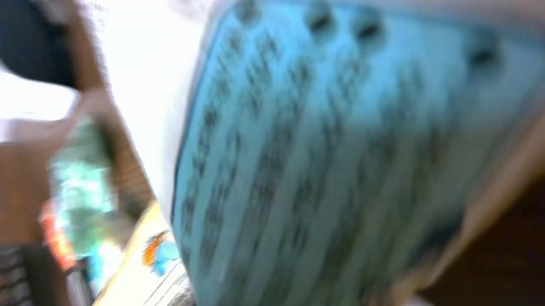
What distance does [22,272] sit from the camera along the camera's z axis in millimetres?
537

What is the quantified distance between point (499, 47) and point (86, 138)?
26.6cm

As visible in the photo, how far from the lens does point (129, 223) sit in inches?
8.50

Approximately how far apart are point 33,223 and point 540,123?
0.813 meters

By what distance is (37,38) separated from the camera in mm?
256

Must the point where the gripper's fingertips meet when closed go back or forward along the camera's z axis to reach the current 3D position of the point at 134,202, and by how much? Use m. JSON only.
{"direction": "forward", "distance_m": 0.121}

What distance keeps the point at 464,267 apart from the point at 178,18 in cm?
15.8

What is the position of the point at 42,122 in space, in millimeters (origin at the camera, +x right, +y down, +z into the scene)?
(-334, -43, 401)

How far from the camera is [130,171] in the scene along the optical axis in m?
0.212

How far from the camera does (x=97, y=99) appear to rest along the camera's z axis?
238mm

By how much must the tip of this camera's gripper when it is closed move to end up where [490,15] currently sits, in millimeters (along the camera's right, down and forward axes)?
(52, -67, -31)

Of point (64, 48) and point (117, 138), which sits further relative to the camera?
point (64, 48)

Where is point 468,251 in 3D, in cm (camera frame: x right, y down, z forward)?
(5.3, 2.6, 7.2)

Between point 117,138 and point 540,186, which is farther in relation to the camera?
point 117,138

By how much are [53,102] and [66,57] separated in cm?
4.8

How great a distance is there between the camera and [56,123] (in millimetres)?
348

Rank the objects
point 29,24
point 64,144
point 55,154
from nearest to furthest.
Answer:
point 29,24 < point 64,144 < point 55,154

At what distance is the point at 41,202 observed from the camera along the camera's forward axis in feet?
1.651

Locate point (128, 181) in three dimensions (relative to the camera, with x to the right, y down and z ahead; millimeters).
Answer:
(-113, 24, 218)

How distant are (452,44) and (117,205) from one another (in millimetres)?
258

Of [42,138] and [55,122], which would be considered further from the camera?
[42,138]

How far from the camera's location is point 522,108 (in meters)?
0.062

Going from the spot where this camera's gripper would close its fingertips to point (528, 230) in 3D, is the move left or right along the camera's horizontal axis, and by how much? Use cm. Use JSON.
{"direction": "right", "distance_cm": 6.1}

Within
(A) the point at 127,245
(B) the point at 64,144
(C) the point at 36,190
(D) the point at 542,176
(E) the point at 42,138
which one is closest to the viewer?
(D) the point at 542,176

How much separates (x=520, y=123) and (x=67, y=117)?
378mm

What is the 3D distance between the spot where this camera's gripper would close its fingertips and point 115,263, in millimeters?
149

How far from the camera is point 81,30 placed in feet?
0.792
